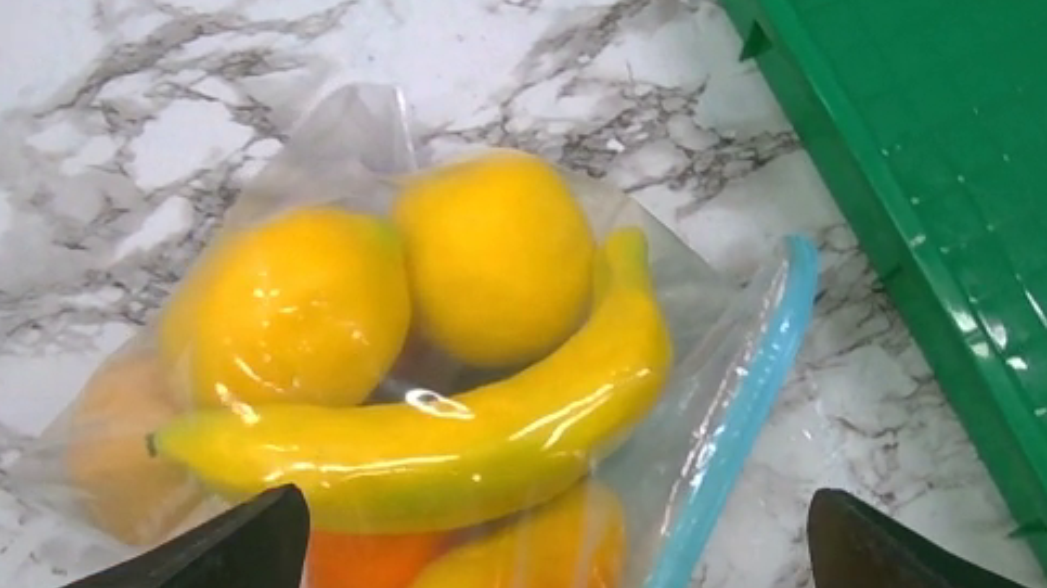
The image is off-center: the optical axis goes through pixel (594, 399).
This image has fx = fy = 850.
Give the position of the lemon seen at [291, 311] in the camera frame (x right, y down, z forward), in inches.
(-3.4, -1.0, 9.6)
